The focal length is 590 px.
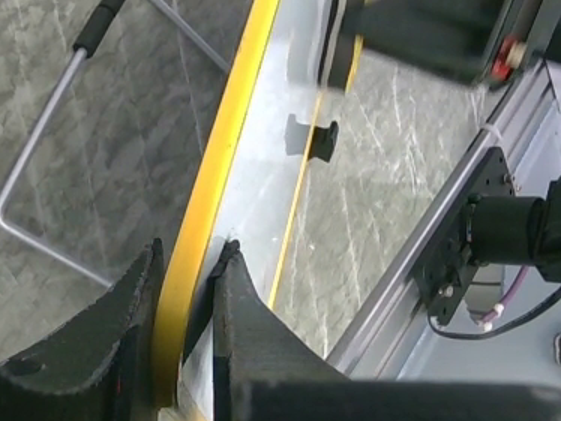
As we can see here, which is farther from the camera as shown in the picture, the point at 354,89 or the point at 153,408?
the point at 354,89

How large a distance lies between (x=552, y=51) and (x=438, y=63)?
0.059 metres

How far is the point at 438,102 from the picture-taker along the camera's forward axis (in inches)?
21.63

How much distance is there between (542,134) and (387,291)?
37.4cm

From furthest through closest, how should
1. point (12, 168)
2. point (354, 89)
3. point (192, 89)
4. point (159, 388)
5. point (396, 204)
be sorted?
point (396, 204) → point (354, 89) → point (192, 89) → point (12, 168) → point (159, 388)

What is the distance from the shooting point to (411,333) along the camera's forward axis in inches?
20.17

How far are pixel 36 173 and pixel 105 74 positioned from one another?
63 millimetres

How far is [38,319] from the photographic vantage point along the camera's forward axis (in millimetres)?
263

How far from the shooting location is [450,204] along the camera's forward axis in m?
0.557

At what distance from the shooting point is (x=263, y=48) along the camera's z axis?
0.137m

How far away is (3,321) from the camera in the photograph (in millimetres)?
251

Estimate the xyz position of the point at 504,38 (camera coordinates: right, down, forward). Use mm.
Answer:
(114, -89, 311)

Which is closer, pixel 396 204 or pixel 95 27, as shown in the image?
pixel 95 27

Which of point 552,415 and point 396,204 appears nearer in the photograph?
point 552,415

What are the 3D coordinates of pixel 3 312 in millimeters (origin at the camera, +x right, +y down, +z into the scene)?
(-123, 46, 251)

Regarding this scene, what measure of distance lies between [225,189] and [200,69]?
230 millimetres

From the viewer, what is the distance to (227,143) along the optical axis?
12.5cm

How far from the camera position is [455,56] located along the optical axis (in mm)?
321

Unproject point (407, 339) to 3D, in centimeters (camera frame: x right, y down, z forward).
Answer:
(10.4, 10.7, 50.6)

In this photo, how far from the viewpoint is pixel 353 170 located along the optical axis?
451mm

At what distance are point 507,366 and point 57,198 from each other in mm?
549

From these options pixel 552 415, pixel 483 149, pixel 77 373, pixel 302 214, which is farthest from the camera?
pixel 483 149

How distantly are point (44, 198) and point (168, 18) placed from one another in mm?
124
